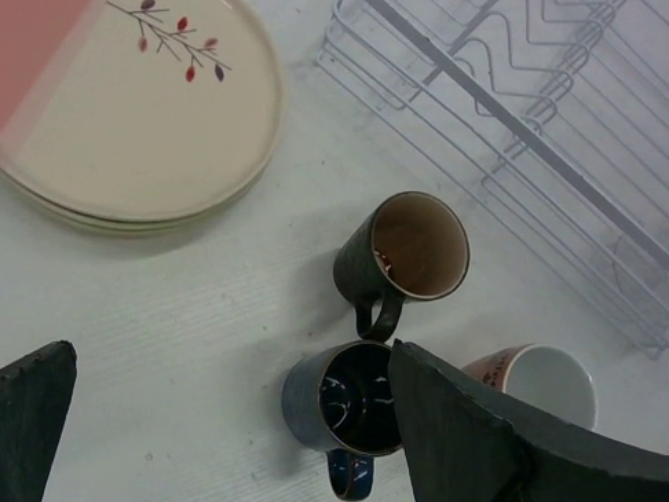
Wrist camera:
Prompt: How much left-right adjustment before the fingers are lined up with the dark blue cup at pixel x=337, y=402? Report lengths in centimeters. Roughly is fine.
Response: 6 to the right

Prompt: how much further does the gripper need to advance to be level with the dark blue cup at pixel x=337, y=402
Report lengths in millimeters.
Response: 92

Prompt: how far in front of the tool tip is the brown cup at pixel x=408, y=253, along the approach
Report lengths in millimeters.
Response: 188

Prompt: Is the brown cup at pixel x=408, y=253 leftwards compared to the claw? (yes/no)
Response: No

